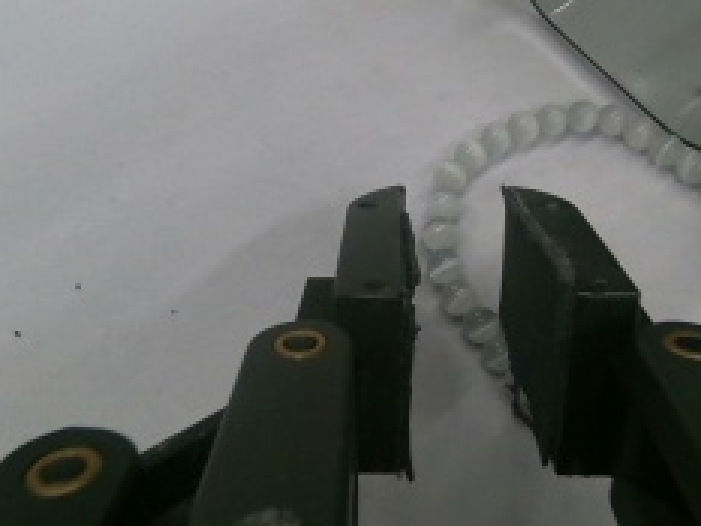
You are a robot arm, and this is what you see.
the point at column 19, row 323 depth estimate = 11.5 centimeters
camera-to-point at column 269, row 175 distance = 12.2 centimeters
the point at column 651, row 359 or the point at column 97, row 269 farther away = the point at column 97, row 269
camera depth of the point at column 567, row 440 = 7.5 centimeters
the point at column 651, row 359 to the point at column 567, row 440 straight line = 1.6 centimeters
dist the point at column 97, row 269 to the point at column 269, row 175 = 3.4 centimeters
